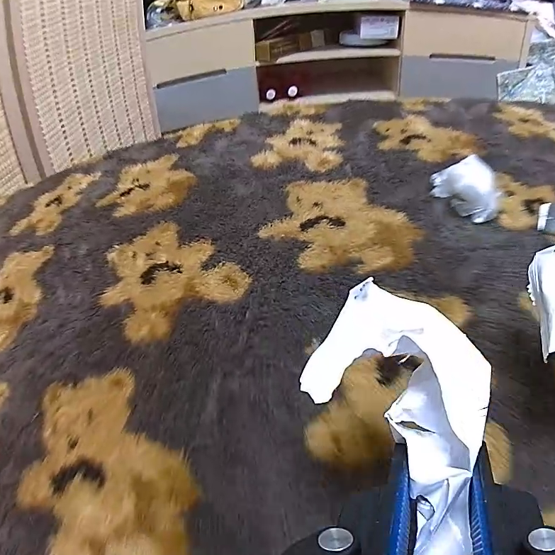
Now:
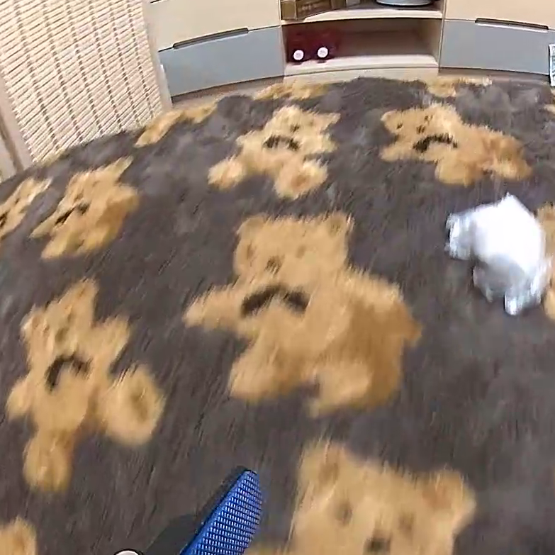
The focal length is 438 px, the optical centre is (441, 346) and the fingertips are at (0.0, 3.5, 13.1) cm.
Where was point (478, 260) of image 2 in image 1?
[454, 193]
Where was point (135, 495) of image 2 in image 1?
[232, 330]
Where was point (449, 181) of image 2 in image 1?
[428, 160]
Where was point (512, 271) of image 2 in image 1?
[476, 197]
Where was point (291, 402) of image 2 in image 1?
[344, 270]
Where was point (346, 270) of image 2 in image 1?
[368, 206]
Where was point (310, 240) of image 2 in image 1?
[339, 193]
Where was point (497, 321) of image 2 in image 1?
[470, 228]
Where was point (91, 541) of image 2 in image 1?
[192, 364]
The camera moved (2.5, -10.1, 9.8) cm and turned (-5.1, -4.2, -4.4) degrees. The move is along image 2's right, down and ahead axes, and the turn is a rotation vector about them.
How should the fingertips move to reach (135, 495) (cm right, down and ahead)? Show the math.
Match in image 1: (232, 330)
Lens distortion: too large to triangulate
Depth by eye ≈ 14.1 cm
Right of the camera ≈ -12.7 cm
Down from the camera ≈ 6.2 cm
From the fingertips = (right, down, depth) - fingertips = (-12.7, 6.2, 14.1) - (0.0, 3.5, 13.1) = (-12.7, 2.7, 1.0) cm
Between the fingers? no
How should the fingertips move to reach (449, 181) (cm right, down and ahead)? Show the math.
Match in image 1: (428, 160)
Lens distortion: too large to triangulate
Depth by eye ≈ 27.5 cm
Right of the camera ≈ 0.5 cm
Down from the camera ≈ -10.9 cm
From the fingertips = (right, down, depth) - fingertips = (0.5, -10.9, 27.5) - (0.0, 3.5, 13.1) = (0.5, -14.4, 14.4) cm
Between the fingers? no
